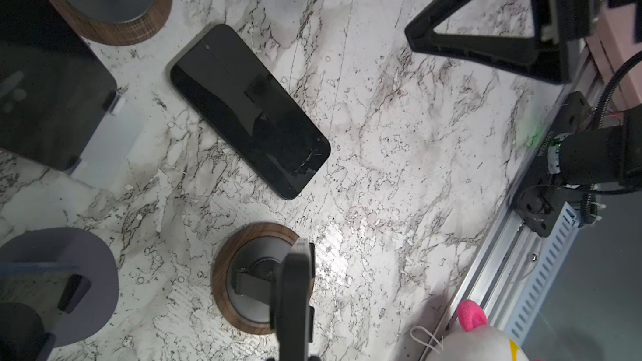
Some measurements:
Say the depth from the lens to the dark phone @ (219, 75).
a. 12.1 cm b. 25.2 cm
b. 25.2 cm
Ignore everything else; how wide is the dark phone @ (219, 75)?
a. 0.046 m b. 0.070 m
b. 0.070 m
